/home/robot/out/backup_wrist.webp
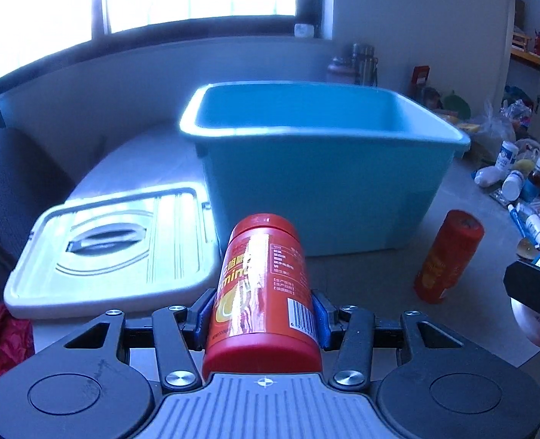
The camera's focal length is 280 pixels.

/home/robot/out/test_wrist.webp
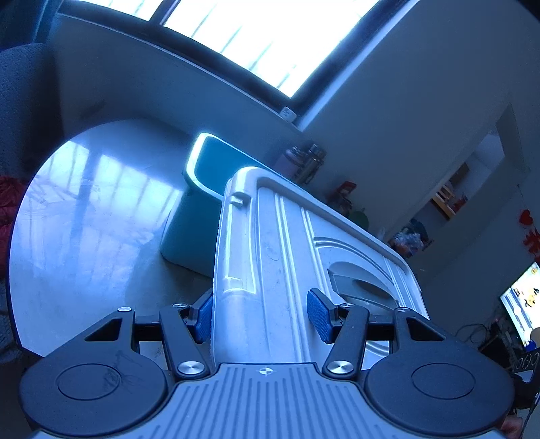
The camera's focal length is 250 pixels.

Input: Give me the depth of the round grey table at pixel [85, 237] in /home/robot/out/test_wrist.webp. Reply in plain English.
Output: Around 320 mm.
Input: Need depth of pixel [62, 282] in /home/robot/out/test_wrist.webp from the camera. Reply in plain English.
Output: Around 250 mm.
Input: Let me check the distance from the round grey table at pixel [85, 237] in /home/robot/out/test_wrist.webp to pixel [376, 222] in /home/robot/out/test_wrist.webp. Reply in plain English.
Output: Estimated: 1284 mm.
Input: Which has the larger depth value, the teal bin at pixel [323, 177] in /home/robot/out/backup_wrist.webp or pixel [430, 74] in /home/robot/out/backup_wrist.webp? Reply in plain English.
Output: Probably pixel [430, 74] in /home/robot/out/backup_wrist.webp.
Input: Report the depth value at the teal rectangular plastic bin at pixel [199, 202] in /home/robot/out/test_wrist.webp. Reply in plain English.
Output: Somewhere near 356 mm.
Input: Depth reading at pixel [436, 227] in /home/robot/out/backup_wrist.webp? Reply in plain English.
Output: Around 408 mm.
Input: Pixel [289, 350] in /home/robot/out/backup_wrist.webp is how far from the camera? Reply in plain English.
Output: Around 90 mm.
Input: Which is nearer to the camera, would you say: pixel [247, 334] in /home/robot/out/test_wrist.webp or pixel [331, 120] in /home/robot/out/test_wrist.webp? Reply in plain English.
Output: Pixel [247, 334] in /home/robot/out/test_wrist.webp, it seems.
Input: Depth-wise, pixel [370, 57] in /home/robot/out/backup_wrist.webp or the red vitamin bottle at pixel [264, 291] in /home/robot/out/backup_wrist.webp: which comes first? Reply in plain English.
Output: Going with the red vitamin bottle at pixel [264, 291] in /home/robot/out/backup_wrist.webp.
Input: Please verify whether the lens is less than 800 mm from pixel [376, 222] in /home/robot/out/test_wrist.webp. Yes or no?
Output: No
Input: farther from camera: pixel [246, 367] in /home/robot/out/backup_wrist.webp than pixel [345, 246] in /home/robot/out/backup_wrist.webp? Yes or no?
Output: No
